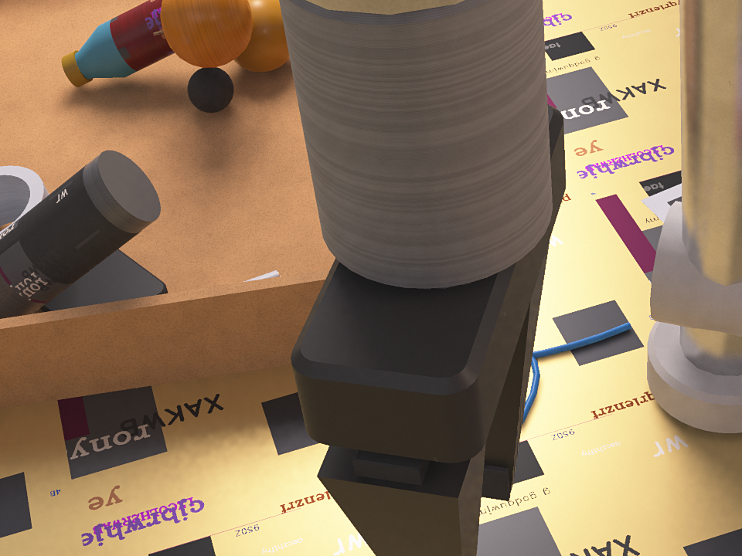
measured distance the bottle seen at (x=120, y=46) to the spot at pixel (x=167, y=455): 0.4 metres
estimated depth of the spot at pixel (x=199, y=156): 1.2 metres
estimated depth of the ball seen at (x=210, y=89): 1.2 metres
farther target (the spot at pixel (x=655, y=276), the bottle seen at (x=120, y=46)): the bottle seen at (x=120, y=46)
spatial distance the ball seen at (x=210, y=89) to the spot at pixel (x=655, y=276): 0.5 metres
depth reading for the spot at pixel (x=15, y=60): 1.4 metres
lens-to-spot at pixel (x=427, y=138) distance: 0.3 metres
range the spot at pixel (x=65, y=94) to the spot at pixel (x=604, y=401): 0.6 metres
